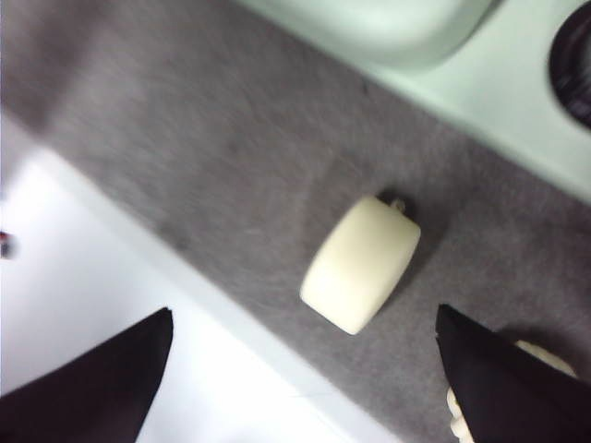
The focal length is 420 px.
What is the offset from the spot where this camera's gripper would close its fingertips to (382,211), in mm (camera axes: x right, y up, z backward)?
(35, 33, -63)

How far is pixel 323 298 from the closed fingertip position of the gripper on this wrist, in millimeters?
61

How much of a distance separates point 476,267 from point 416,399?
7.3 centimetres

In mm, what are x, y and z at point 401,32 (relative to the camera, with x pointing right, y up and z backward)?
(30, 58, -129)

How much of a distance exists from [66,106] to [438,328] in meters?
0.272

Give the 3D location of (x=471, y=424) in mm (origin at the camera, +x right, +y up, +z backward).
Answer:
(41, -50, -102)

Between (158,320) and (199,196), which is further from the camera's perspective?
(199,196)

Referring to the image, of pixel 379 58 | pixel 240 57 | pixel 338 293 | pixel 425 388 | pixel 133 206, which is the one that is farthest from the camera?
pixel 133 206

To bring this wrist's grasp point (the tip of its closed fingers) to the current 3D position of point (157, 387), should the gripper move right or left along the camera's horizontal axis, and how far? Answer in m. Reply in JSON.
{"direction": "left", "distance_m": 0.040}

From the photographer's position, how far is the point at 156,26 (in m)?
0.251

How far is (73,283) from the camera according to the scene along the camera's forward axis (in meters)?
0.282

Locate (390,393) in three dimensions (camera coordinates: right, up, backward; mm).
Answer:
(45, -89, -214)

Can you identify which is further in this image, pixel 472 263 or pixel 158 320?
pixel 472 263

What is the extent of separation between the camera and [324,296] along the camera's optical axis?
0.183m

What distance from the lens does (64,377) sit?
0.272ft

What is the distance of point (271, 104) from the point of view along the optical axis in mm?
228

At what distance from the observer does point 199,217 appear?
24.7 cm

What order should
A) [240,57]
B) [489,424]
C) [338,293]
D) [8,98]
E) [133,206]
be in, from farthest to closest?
1. [8,98]
2. [133,206]
3. [240,57]
4. [338,293]
5. [489,424]

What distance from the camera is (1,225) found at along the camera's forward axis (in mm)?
304

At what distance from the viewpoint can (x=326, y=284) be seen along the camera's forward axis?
0.181 m

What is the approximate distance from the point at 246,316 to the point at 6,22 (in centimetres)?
27.2

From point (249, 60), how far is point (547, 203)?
0.167 m

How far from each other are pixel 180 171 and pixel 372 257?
13.4 centimetres

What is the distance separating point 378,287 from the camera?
0.175 metres

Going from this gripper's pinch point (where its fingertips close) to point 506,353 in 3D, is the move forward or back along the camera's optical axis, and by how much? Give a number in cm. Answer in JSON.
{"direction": "back", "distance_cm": 3.1}

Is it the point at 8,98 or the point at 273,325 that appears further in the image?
the point at 8,98

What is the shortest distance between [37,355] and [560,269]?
33.1 cm
